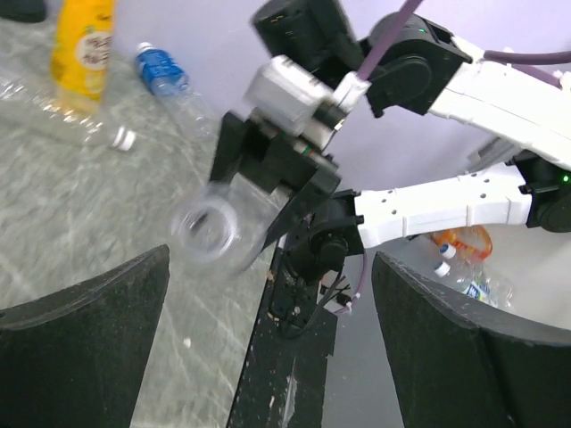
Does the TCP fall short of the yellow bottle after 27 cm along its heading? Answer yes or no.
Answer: yes
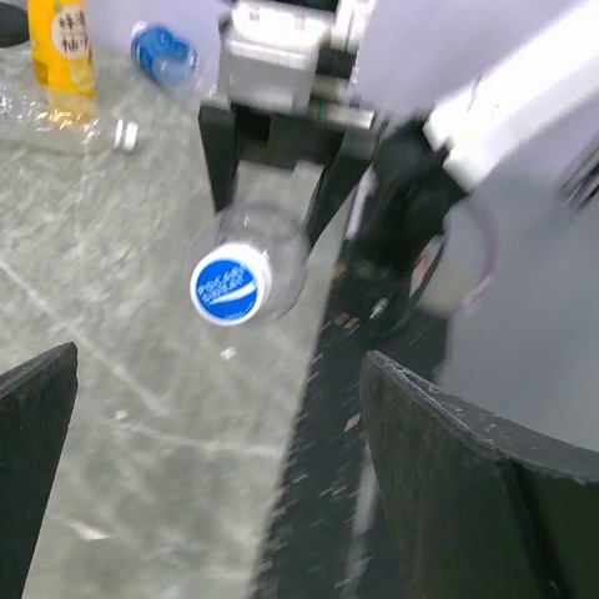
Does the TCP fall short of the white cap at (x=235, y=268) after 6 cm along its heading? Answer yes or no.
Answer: no
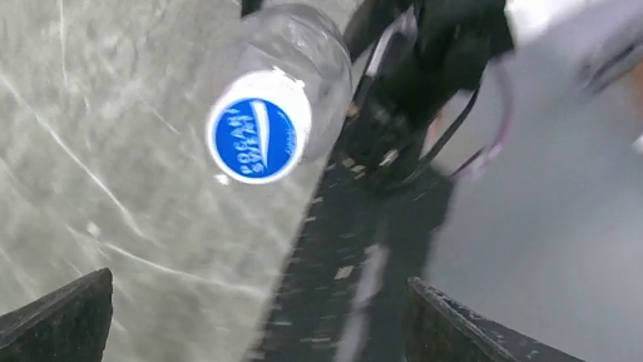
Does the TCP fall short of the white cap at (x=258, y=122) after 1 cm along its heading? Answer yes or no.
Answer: yes
